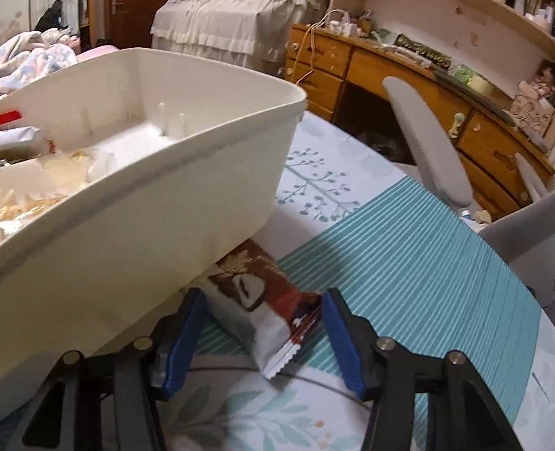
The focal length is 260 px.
**Roughly how far is the brown-and-white snack packet at [263, 306] from the white bin at [115, 230] in the actual scene, in millimeters? Answer in JSON.**
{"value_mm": 72}

**Measure how far the spot at pixel [342, 216] and the counter at [410, 273] are from each other. Report lengths in millimeters. Answer in JSON.**
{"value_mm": 66}

**How far back from the lens is the white bin at [115, 230], in millimeters? Answer in JSON.**
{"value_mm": 67}

**depth check: the spot at pixel [283, 19] beyond the counter at [410, 273]? Answer in JSON.**
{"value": true}

**Measure the spot at pixel [283, 19] to the spot at pixel [246, 219], straight line. Report lengths in millimeters. Answer in JSON.**
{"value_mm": 1270}

**From this vantage point, how far off is the brown-and-white snack packet at [263, 306], in millimeters? Answer in JSON.**
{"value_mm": 113}

